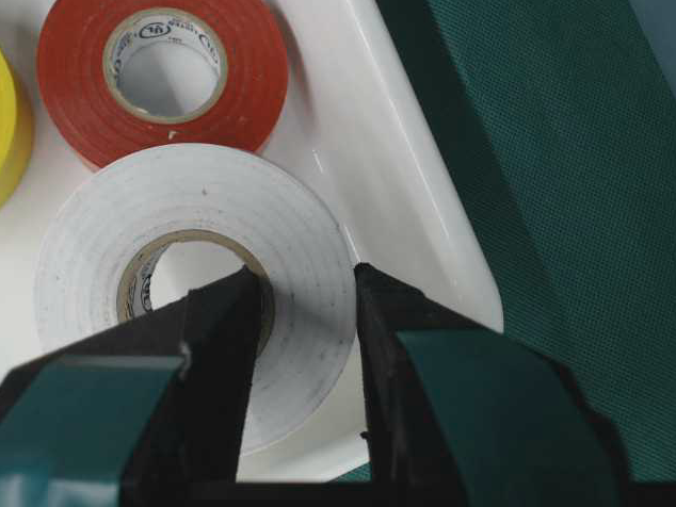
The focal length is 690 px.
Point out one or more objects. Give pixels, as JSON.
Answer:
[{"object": "white roll", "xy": [210, 242]}]

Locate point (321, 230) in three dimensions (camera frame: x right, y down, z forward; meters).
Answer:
(-0.003, -0.005, 0.140)

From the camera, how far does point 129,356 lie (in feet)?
0.304

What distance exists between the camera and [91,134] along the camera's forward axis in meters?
0.205

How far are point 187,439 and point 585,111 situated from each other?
21.4cm

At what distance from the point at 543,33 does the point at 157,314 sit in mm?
203

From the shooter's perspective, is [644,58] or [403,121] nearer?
[403,121]

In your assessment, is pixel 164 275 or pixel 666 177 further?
pixel 666 177

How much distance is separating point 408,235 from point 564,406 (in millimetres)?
133

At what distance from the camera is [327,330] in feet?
0.462

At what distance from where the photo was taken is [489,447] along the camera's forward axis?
7.7 centimetres

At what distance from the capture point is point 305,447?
207 millimetres

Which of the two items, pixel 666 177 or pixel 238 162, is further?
pixel 666 177

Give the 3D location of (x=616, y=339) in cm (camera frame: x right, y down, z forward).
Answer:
(10.0, 3.1, 24.8)

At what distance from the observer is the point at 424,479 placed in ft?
0.251

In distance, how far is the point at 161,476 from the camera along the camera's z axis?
8.1 centimetres

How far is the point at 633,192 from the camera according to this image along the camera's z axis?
0.257 m

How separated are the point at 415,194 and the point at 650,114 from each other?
0.389ft
